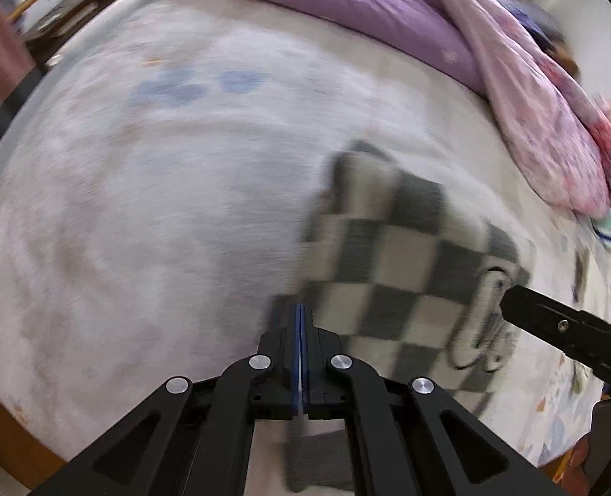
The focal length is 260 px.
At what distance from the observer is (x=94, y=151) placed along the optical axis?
26.7 cm

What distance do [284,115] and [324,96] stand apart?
3.09 inches

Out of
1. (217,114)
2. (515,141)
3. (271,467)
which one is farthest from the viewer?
(515,141)

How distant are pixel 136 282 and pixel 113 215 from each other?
90 mm

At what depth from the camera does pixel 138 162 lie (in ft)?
0.91

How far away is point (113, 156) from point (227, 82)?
0.20 meters

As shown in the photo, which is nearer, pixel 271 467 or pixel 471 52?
pixel 271 467

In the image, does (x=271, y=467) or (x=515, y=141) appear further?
(x=515, y=141)

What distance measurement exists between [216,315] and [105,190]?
218mm

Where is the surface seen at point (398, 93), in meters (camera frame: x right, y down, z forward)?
(0.168, -0.276, 0.391)

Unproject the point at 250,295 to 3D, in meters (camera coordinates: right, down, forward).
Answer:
(-0.060, 0.053, 0.283)

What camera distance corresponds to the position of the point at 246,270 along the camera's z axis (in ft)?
0.94

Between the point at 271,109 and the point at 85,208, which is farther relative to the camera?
the point at 271,109

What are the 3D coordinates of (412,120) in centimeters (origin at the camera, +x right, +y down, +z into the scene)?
(18.4, -21.7, 38.5)

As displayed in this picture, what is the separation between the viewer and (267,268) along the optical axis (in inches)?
11.45

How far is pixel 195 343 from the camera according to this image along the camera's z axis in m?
0.26

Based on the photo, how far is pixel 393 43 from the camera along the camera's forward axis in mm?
403

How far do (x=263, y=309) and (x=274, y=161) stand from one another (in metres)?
0.18

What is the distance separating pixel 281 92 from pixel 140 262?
30.3 cm

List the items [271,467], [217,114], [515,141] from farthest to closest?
[515,141] → [217,114] → [271,467]

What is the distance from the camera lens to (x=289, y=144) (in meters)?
0.33

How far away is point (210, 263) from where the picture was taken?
279 millimetres

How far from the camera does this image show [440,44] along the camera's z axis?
1.242 ft
